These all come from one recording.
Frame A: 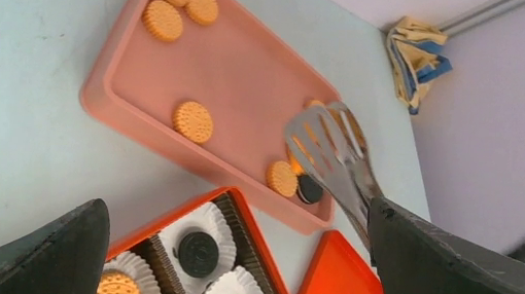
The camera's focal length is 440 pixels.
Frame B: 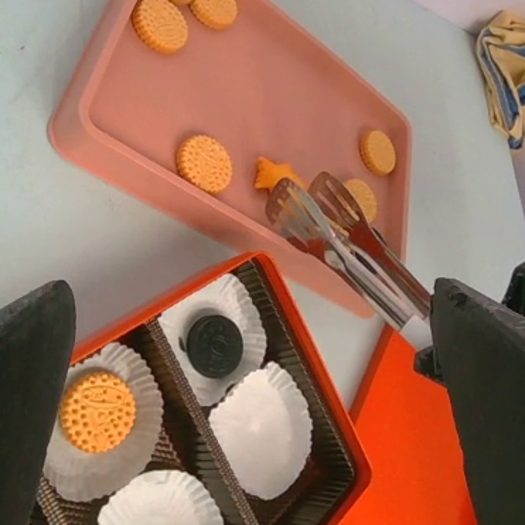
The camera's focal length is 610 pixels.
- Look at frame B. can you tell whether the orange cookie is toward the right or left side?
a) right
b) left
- b
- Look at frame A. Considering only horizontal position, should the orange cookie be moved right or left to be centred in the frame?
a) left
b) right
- b
